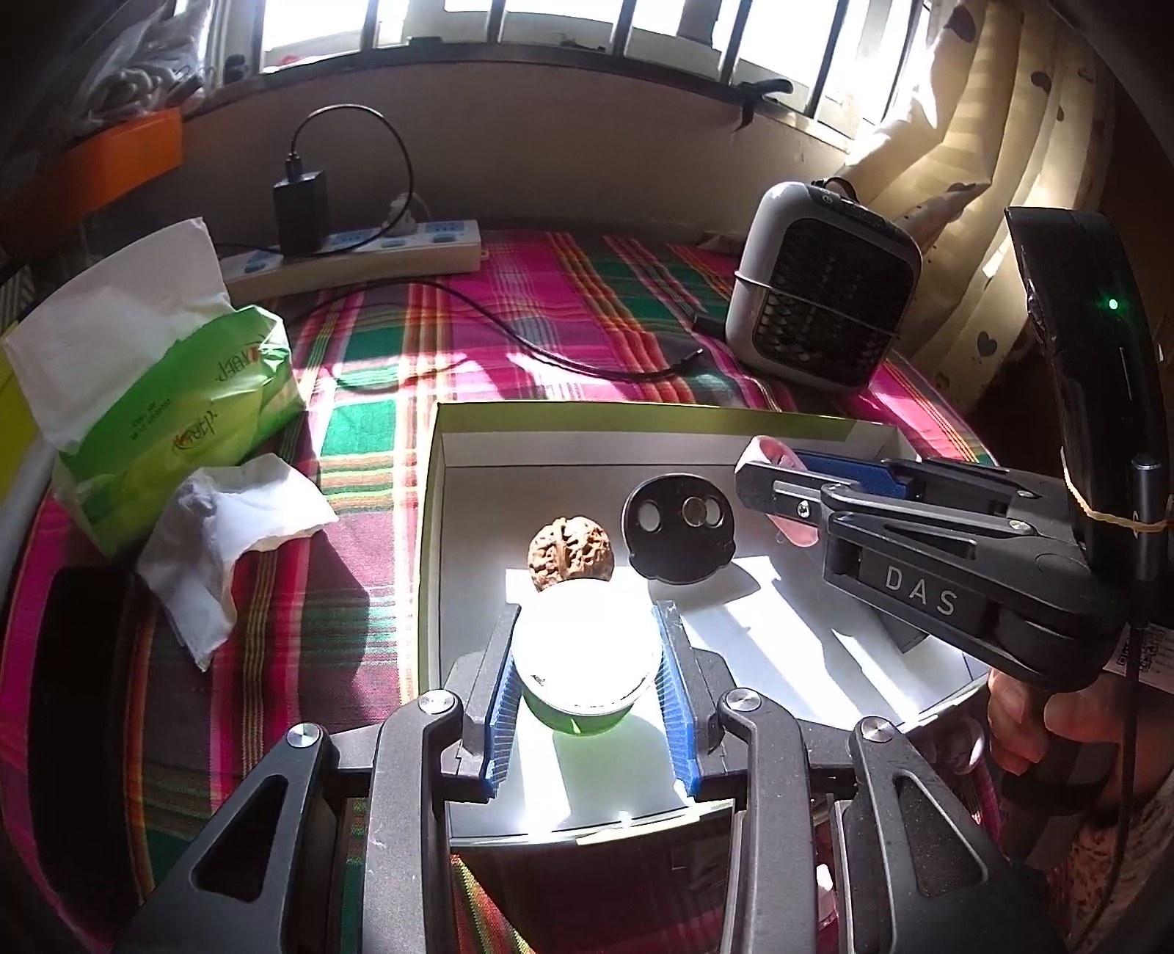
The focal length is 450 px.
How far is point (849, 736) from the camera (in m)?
0.067
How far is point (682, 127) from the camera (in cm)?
39.0
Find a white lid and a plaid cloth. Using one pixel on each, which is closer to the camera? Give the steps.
White lid: at (585, 637), depth: about 9.9 cm
Plaid cloth: at (323, 641), depth: about 13.1 cm
Depths: 9.9 < 13.1
Answer: white lid
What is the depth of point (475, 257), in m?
0.314
